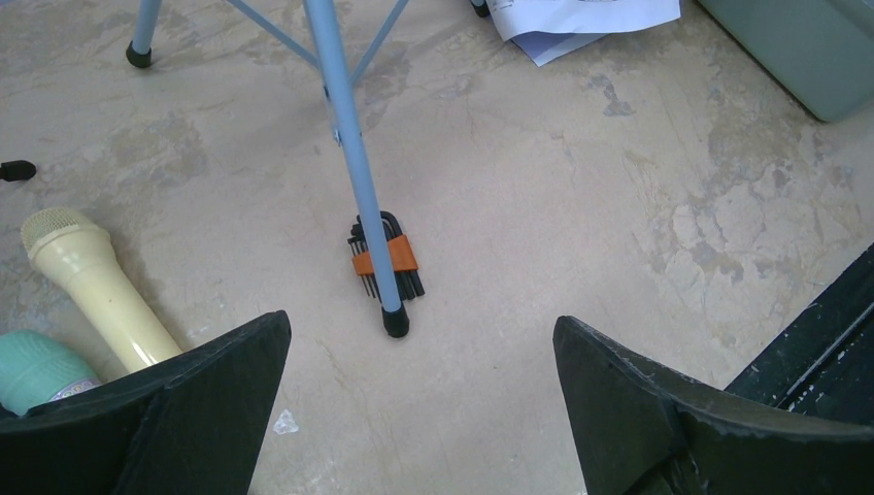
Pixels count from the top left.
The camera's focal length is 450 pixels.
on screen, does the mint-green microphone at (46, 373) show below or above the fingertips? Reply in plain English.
In the frame, the mint-green microphone at (46, 373) is below the fingertips.
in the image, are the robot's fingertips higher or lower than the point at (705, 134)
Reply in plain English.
The robot's fingertips are lower in the image.
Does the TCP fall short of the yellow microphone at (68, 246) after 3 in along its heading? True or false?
true
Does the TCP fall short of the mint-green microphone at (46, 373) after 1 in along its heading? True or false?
true
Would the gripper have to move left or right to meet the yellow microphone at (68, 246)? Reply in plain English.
To bring the tool in line with the yellow microphone at (68, 246), nudge it left.
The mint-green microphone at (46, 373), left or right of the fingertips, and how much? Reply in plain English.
Laterally, the mint-green microphone at (46, 373) lies away from the gripper tips by 250 mm left.
